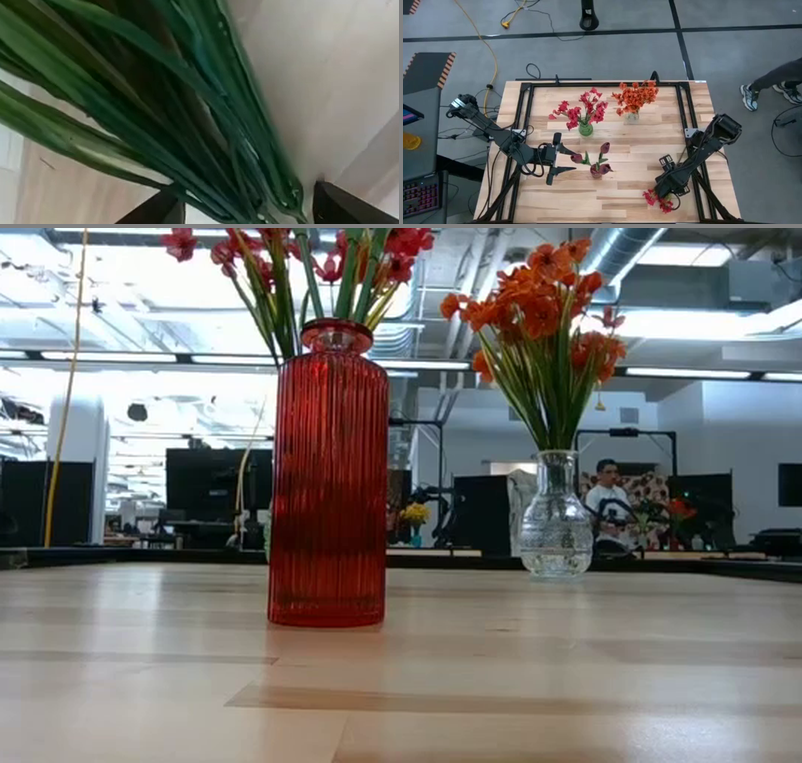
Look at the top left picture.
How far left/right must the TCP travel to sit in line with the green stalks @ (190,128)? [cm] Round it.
Left by 2 cm
